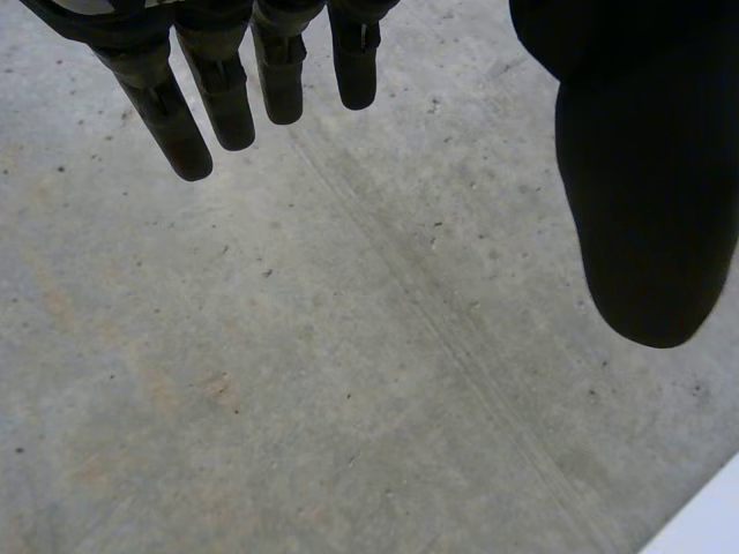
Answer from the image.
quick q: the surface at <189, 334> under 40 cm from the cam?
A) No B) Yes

A

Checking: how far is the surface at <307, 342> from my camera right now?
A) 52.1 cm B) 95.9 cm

A

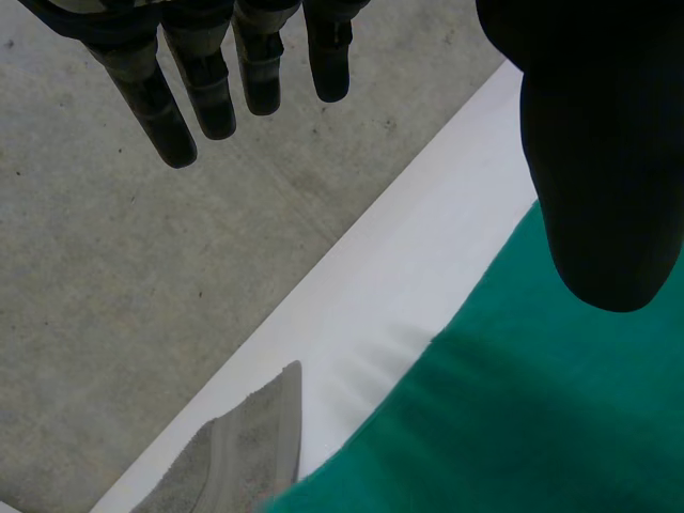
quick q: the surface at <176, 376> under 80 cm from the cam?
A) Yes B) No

A

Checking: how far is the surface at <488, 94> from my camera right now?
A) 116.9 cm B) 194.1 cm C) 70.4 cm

C

